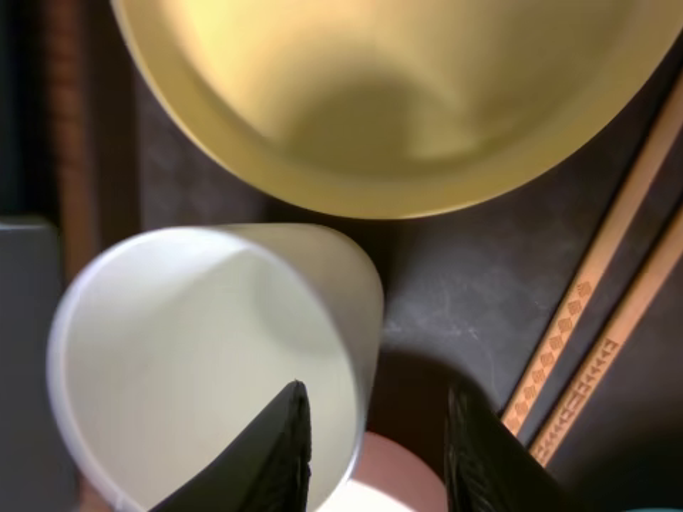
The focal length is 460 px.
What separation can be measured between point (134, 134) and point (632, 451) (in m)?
0.227

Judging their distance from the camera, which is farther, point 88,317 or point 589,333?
point 589,333

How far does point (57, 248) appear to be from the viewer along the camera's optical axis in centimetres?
21.1

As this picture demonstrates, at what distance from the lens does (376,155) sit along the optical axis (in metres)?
0.166

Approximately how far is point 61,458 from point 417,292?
19.2 centimetres

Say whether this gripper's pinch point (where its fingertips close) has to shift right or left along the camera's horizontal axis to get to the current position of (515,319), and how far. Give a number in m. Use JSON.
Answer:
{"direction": "right", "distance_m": 0.058}

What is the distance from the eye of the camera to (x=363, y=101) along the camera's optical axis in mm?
164

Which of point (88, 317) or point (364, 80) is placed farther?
point (364, 80)

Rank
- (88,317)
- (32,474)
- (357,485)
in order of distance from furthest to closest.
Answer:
(32,474)
(357,485)
(88,317)

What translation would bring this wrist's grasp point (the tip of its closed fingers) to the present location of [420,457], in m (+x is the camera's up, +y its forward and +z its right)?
(-0.047, 0.090, 0.026)

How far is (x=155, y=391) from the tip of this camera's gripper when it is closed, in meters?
0.071

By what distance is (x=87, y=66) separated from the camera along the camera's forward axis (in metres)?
0.190

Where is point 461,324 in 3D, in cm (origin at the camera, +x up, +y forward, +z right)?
(-2.6, 17.0, 4.5)

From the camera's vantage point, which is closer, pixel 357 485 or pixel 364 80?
pixel 357 485

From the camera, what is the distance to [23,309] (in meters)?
0.201

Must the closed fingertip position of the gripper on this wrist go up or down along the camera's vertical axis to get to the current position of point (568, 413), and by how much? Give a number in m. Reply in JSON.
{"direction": "down", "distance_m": 0.023}

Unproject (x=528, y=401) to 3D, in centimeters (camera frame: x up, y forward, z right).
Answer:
(-5.4, 16.7, 7.0)

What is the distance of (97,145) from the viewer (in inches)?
7.72

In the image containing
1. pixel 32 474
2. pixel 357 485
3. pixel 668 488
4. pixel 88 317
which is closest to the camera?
pixel 88 317

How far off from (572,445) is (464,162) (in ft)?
0.372

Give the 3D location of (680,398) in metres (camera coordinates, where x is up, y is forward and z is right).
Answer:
(-0.051, 0.154, 0.120)

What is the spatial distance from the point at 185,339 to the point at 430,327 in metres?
0.086

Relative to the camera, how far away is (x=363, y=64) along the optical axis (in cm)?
16.1

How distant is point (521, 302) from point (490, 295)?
0.011m

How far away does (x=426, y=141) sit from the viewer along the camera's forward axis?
161mm

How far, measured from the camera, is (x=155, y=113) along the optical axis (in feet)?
0.613

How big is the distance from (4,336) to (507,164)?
0.675ft
